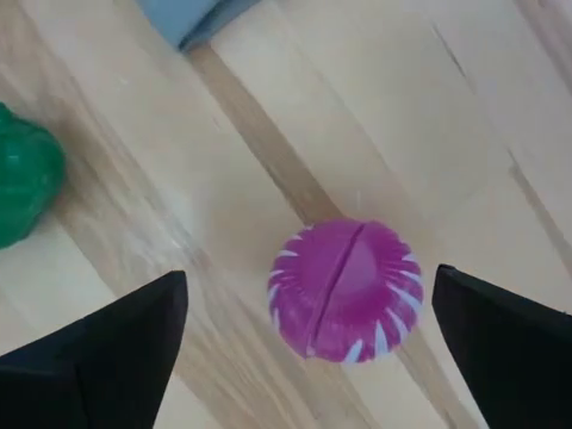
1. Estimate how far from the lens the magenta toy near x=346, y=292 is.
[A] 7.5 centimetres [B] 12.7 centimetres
B
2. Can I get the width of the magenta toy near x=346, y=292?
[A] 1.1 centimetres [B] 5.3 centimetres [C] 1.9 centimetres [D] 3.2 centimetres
B
